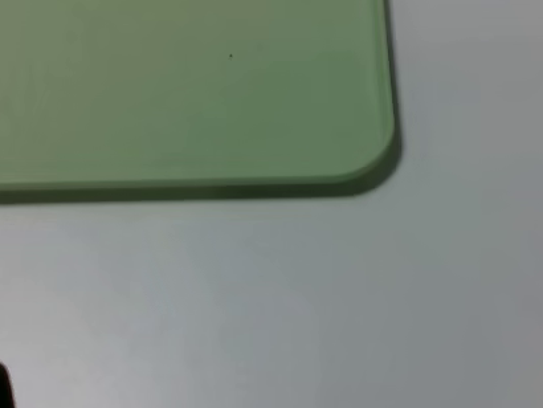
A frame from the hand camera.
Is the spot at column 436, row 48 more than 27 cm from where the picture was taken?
yep
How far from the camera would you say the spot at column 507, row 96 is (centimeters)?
From the viewpoint of this photo, the spot at column 507, row 96 is 42.7 cm away.
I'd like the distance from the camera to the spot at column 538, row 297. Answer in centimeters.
Looking through the camera, the spot at column 538, row 297 is about 37.1 cm away.
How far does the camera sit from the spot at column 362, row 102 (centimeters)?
The spot at column 362, row 102 has a depth from the camera of 42.2 cm.
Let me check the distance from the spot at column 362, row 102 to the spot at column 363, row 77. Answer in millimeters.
The estimated distance from the spot at column 363, row 77 to the spot at column 362, row 102 is 16 mm.
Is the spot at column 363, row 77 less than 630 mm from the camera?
yep
